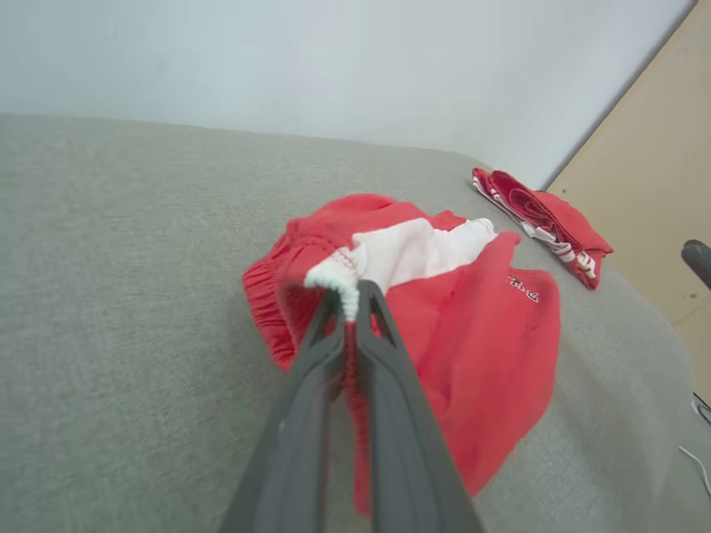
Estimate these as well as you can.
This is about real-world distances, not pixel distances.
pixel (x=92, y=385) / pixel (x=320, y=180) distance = 230 millimetres
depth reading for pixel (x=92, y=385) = 131 millimetres
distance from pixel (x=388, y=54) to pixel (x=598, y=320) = 454 millimetres
